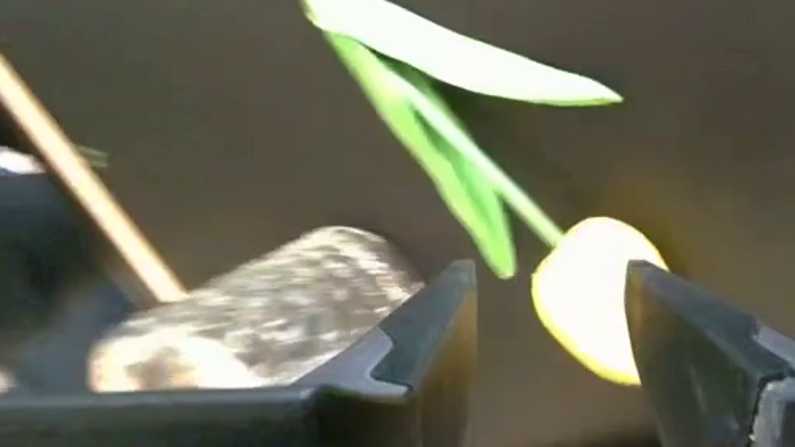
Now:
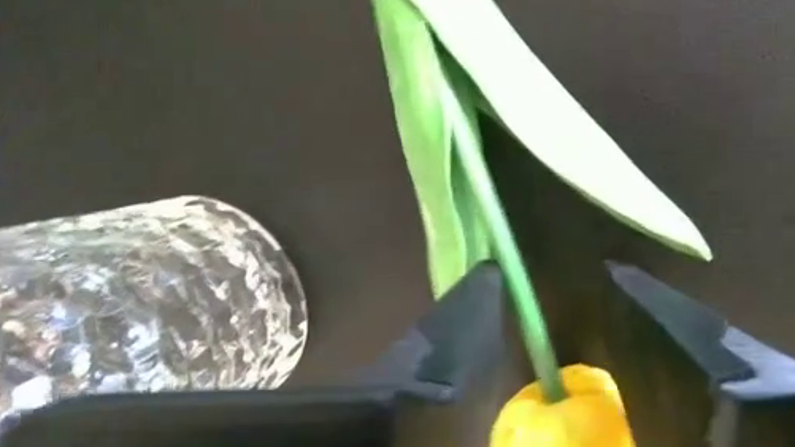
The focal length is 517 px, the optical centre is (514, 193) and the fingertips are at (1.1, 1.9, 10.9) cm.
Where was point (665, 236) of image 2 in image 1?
[576, 100]
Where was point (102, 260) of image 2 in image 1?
[288, 292]
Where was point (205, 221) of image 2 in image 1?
[343, 244]
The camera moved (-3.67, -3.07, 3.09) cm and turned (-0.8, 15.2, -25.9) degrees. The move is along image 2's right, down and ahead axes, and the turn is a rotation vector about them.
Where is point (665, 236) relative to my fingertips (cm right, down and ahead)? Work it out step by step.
In image 1: (576, 100)
Lens distortion: small
With the camera's turn undone = (576, 100) rotated by (0.8, -15.2, 25.9) degrees = (479, 99)
Shift in x = 479 - 665 = -186 px
Pixels from centre = 479 - 514 = -35 px
Depth = (focal length · move right - pixels from centre · move ahead) / shift = (517 · (-3.67) - (-35) · 3.09) / (-186) = (-1897.39 - (-108.15)) / (-186) = -1789.24 / (-186) = 9.6 cm
Right of the camera = (x - centre x) · depth / focal length = (665 - 514) · 9.6 / 517 = 2.8 cm
Down from the camera = (y - centre y) · depth / focal length = (236 - 193) · 9.6 / 517 = 0.8 cm
From the fingertips = (right, down, depth) - fingertips = (2.8, 0.8, 9.6) - (1.1, 1.9, 10.9) = (1.7, -1.1, -1.3) cm
Between the fingers? maybe
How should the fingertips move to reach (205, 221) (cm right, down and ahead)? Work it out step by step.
In image 1: (343, 244)
Lens distortion: small
With the camera's turn undone = (343, 244) rotated by (0.8, -15.2, 25.9) degrees = (172, 119)
Shift in y = 119 - 221 = -102 px
Pixels from centre = 119 - 193 = -74 px
Depth = (focal length · move down - pixels from centre · move ahead) / shift = (517 · (-3.07) - (-74) · 3.09) / (-102) = (-1587.19 - (-228.66)) / (-102) = -1358.53 / (-102) = 13.3 cm
Right of the camera = (x - centre x) · depth / focal length = (205 - 514) · 13.3 / 517 = -7.9 cm
Down from the camera = (y - centre y) · depth / focal length = (221 - 193) · 13.3 / 517 = 0.7 cm
From the fingertips = (right, down, depth) - fingertips = (-7.9, 0.7, 13.3) - (1.1, 1.9, 10.9) = (-9.0, -1.2, 2.4) cm
Between the fingers? no
